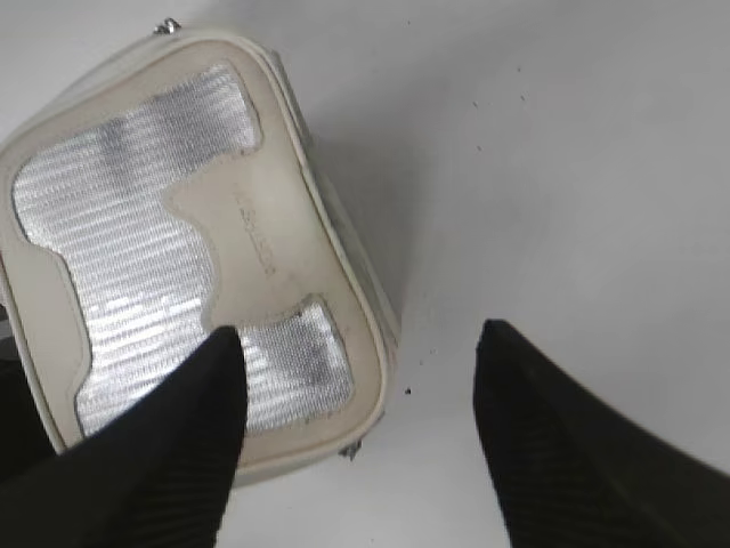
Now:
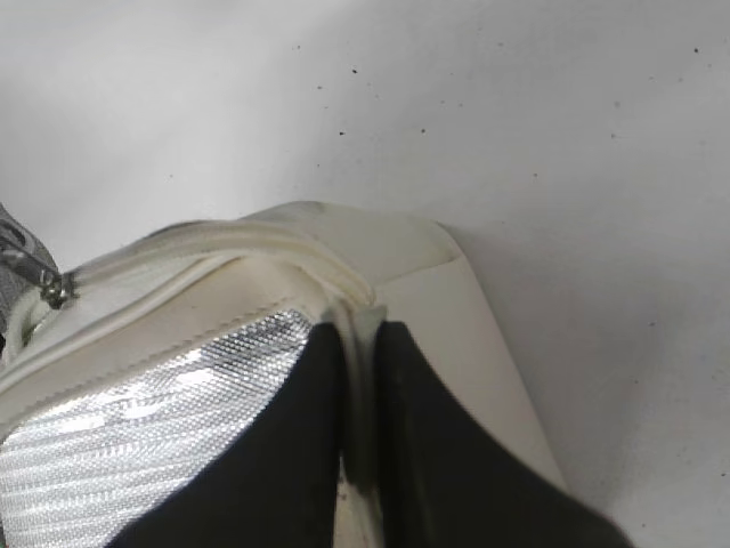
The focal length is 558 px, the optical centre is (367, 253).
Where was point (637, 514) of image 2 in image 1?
[430, 293]
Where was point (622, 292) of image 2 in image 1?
[410, 165]
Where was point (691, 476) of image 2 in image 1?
[456, 263]
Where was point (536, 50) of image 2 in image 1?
[352, 36]
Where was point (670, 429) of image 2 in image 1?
[442, 238]
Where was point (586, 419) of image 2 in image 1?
[398, 242]
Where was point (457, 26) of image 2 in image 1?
[306, 23]
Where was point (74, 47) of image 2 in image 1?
[24, 40]
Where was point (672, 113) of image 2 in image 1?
[425, 66]
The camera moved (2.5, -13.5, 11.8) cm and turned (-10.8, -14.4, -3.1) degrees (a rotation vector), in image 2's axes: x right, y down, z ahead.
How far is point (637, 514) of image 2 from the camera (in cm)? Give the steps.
Match in image 1: (430, 293)
Lens distortion: small
Without the rotation = (430, 293) rotated by (10.8, 14.4, 3.1) degrees = (581, 194)
Parallax in y = 194 - 514 = -320 px
Pixels from centre = 194 - 253 = -59 px
Depth = (focal length · move down - pixels from centre · move ahead) / parallax = (558 · (-13.5) - (-59) · 11.8) / (-320) = (-7533 - (-696.2)) / (-320) = -6836.8 / (-320) = 21.4 cm
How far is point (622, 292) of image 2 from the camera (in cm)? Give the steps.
Match in image 1: (410, 165)
Lens distortion: small
Without the rotation = (410, 165) rotated by (10.8, 14.4, 3.1) degrees = (572, 51)
Parallax in y = 51 - 292 = -241 px
Pixels from centre = 51 - 253 = -202 px
Depth = (focal length · move down - pixels from centre · move ahead) / parallax = (558 · (-13.5) - (-202) · 11.8) / (-241) = (-7533 - (-2383.6)) / (-241) = -5149.4 / (-241) = 21.4 cm
